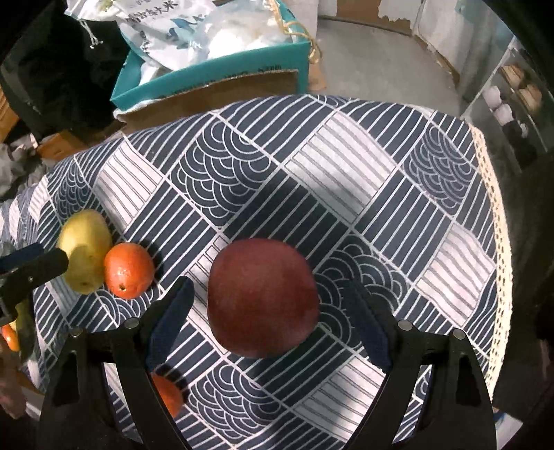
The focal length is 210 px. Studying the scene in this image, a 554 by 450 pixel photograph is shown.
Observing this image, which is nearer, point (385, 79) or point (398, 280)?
point (398, 280)

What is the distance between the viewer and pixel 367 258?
0.152 metres

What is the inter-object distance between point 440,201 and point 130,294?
0.272 meters

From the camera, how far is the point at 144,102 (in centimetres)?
27.5

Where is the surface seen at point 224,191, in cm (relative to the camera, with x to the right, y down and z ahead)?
(-3.5, -2.6, 17.1)

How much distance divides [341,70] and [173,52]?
72.4 centimetres

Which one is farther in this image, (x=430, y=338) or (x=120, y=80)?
(x=120, y=80)

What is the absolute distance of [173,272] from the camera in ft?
0.542

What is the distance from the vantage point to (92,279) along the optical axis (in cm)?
12.6

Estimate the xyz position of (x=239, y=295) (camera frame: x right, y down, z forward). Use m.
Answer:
(-0.013, 0.033, 0.094)

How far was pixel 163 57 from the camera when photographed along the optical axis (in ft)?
0.866

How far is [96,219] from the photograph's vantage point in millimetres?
143

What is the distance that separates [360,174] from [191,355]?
0.206 metres

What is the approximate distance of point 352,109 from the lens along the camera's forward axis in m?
0.159

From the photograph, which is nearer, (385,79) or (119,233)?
(119,233)

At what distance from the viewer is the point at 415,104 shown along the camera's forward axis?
0.620 meters

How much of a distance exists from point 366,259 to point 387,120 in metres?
0.125
